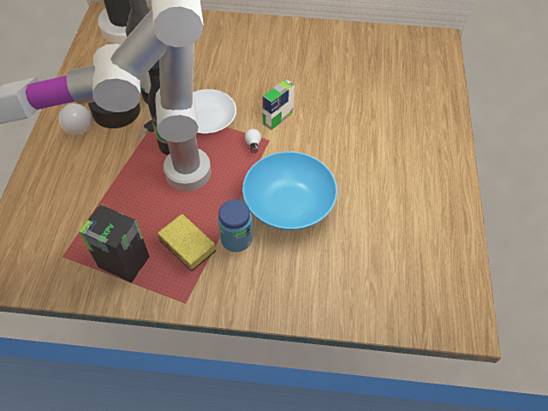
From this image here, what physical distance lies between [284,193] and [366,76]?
0.40 m

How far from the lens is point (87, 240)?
93.8cm

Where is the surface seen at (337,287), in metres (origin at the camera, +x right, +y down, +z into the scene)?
(0.117, 0.151, 1.018)

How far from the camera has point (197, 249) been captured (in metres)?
1.02

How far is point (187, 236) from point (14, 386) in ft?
1.30

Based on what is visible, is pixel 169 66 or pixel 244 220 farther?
pixel 244 220

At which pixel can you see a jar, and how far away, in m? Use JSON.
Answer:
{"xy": [235, 225], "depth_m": 0.975}

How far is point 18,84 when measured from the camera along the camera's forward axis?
903mm

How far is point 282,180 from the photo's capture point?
3.746 feet

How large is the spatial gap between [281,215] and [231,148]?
0.20 meters

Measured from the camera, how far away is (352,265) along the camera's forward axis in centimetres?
104.3

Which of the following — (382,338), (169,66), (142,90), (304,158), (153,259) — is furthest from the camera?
(142,90)

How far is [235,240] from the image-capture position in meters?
1.01

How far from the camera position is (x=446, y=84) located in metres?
1.31

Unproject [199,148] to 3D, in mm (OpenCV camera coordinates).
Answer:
(-160, -123, 1196)

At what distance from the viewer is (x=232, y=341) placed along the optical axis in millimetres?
1852

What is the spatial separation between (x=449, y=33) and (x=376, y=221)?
2.029 feet

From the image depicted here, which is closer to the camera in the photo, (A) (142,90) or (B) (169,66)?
(B) (169,66)
